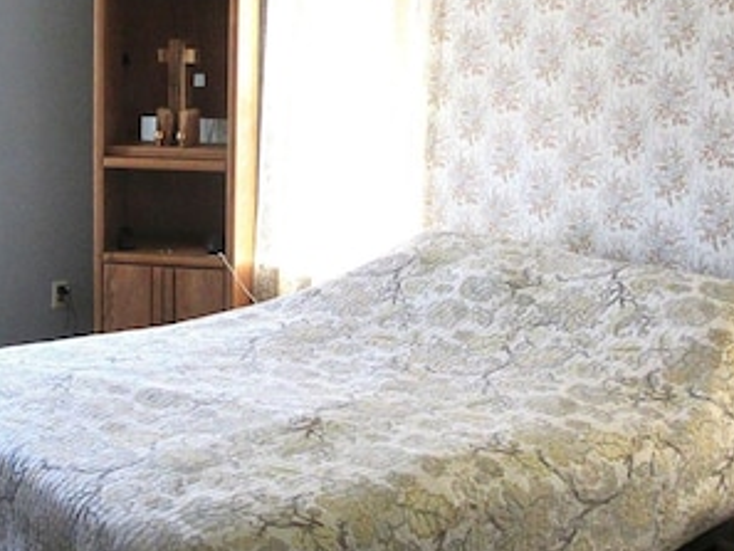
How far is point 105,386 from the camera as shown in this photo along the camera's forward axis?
2.97 metres

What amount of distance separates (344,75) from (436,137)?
0.46 metres

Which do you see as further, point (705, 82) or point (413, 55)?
point (413, 55)

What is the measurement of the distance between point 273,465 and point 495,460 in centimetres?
49

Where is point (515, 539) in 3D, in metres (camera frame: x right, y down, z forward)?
(0.31, 0.55, 2.54)

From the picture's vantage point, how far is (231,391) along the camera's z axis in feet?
9.85

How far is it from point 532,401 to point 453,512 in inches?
24.4

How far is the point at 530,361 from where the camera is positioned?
332cm

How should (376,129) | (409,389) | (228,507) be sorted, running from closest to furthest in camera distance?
(228,507) → (409,389) → (376,129)

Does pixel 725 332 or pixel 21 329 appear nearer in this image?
pixel 725 332

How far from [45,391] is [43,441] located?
0.32 metres

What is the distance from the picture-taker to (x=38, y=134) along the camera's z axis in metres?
4.80

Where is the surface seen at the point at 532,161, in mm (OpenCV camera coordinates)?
(553, -383, 3987)

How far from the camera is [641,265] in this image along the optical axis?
3.58m

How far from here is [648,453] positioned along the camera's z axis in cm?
285

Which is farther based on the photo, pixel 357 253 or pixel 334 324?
pixel 357 253

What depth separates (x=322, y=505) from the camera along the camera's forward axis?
2.31m

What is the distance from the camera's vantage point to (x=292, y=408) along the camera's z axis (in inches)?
113

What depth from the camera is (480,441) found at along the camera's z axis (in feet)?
8.86

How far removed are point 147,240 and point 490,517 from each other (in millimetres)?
2785

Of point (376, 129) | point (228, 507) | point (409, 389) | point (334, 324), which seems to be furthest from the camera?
point (376, 129)

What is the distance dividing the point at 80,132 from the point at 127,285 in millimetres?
758

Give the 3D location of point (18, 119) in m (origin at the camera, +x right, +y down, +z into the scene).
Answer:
(-1.43, -0.64, 4.73)
